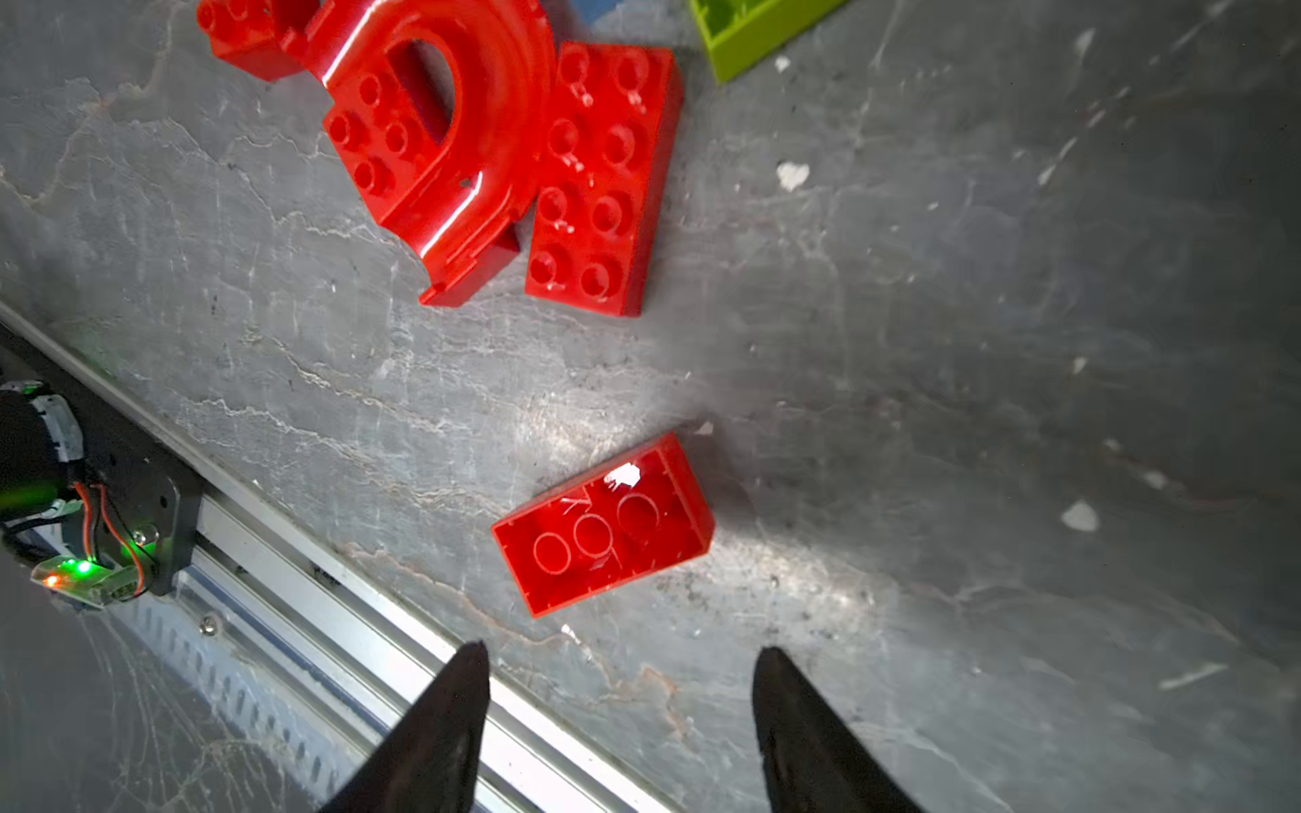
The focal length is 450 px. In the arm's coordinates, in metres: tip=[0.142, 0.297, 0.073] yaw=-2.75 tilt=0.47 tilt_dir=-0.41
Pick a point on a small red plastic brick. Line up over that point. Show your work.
Small red plastic brick: pixel (604, 524)
Going straight down, the gripper lands at: (663, 576)
Gap right in the picture ≈ -0.019 m
Gap up in the picture ≈ 0.011 m
Picture right, in the arm's axes = (cos(yaw), sin(yaw)) = (cos(-2.75), sin(-2.75)) = (-0.924, -0.382)
Picture up, in the arm's axes = (-sin(yaw), cos(yaw)) = (0.382, -0.924)
Move = gap right × picture right + gap up × picture up = -0.019 × (-0.924, -0.382) + 0.011 × (0.382, -0.924) = (0.022, -0.003) m
New position = tip + move = (0.142, 0.297) + (0.022, -0.003) = (0.164, 0.294) m
Length of the move = √(0.022² + (-0.003)²) = 0.022 m
Already lined up (within 0.02 m)? 0.022 ≥ 0.02, so no
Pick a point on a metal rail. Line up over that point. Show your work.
Metal rail: pixel (351, 611)
Going straight down, the gripper lands at: (663, 576)
Gap right in the picture ≈ -0.152 m
Gap up in the picture ≈ -0.053 m
Picture right, in the arm's axes = (cos(yaw), sin(yaw)) = (cos(-2.75), sin(-2.75)) = (-0.924, -0.382)
Picture up, in the arm's axes = (-sin(yaw), cos(yaw)) = (0.382, -0.924)
Move = gap right × picture right + gap up × picture up = -0.152 × (-0.924, -0.382) + (-0.053) × (0.382, -0.924) = (0.120, 0.107) m
New position = tip + move = (0.142, 0.297) + (0.120, 0.107) = (0.262, 0.404) m
Length of the move = √(0.120² + 0.107²) = 0.161 m
Already lined up (within 0.02 m)? 0.161 ≥ 0.02, so no
